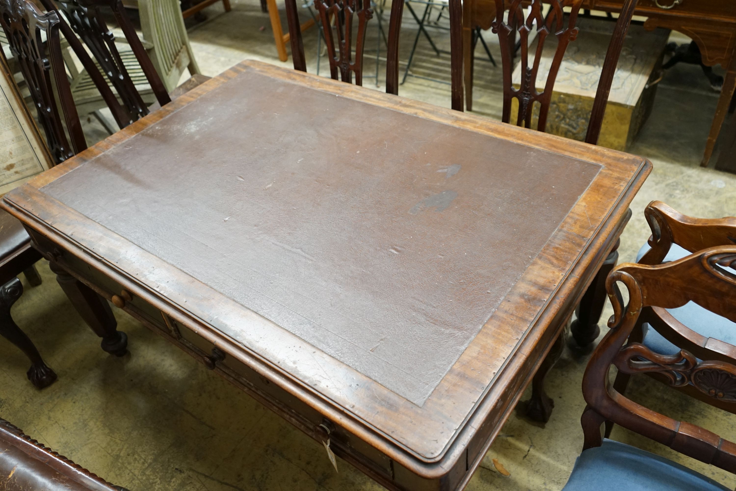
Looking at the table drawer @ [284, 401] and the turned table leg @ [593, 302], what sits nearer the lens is the table drawer.
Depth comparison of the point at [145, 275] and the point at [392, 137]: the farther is the point at [392, 137].
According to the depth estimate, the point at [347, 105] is two hundred twelve centimetres from the camera.
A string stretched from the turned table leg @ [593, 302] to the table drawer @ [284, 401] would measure ninety-one centimetres.
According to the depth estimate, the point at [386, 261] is one hundred sixty-three centimetres from the camera.
